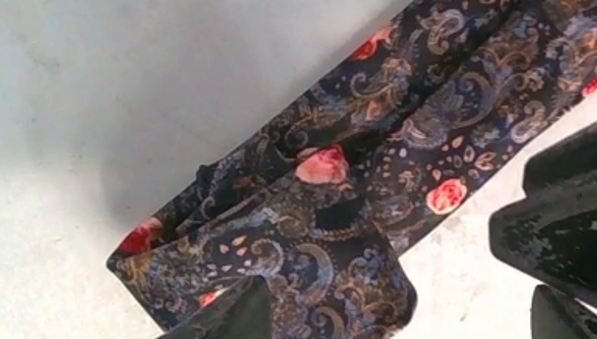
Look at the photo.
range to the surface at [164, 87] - 0.193 m
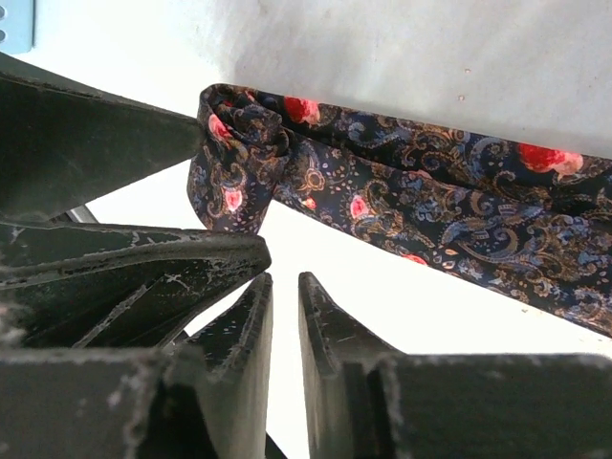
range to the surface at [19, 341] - 0.088 m
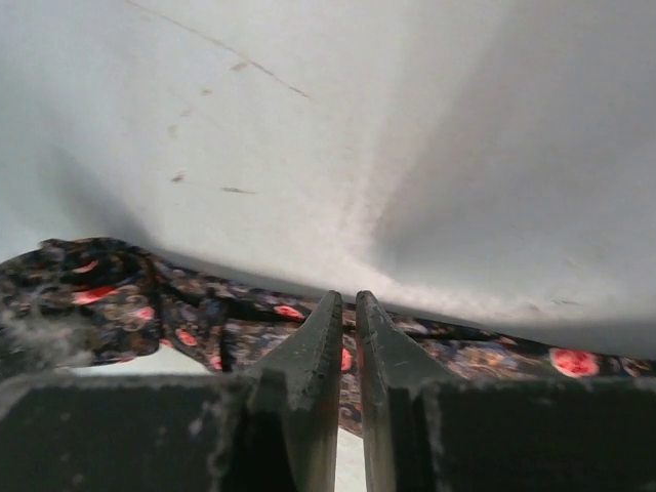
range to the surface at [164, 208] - 0.205 m
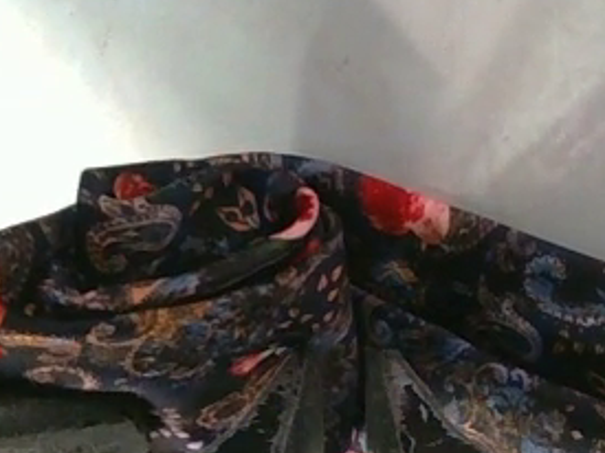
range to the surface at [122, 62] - 0.180 m
